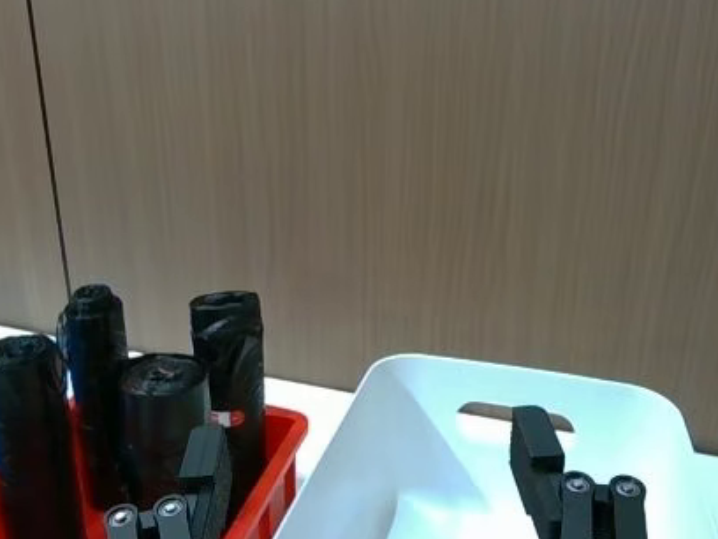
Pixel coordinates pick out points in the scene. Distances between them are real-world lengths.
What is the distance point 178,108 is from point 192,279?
0.164 metres

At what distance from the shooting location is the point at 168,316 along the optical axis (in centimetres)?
69.8

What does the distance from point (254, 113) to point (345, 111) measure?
0.276 feet

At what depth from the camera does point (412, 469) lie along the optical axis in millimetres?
495

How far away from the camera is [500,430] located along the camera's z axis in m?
0.595

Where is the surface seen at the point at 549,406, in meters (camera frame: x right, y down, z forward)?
(0.124, 0.089, 0.457)

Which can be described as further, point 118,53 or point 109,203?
point 109,203

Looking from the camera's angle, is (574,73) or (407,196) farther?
(407,196)

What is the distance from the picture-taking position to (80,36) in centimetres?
62.0

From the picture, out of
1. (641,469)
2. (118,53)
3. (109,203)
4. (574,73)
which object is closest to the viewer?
(641,469)

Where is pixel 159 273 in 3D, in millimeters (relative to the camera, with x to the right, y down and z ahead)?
(-197, 4, 683)

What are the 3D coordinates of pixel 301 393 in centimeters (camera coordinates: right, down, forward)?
(-5.4, 11.6, 65.7)

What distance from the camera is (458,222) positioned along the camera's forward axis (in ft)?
1.847

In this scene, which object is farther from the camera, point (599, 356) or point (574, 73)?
point (599, 356)

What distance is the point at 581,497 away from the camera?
0.137 metres

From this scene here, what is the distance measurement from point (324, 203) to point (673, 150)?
0.908 feet

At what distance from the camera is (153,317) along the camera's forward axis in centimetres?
70.5

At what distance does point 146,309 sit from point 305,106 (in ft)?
0.911

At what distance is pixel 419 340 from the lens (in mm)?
614

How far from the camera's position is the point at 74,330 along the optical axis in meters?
0.449

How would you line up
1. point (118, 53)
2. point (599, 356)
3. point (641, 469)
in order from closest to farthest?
1. point (641, 469)
2. point (599, 356)
3. point (118, 53)

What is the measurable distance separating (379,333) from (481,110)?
218mm

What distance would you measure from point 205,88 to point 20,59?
20.2cm
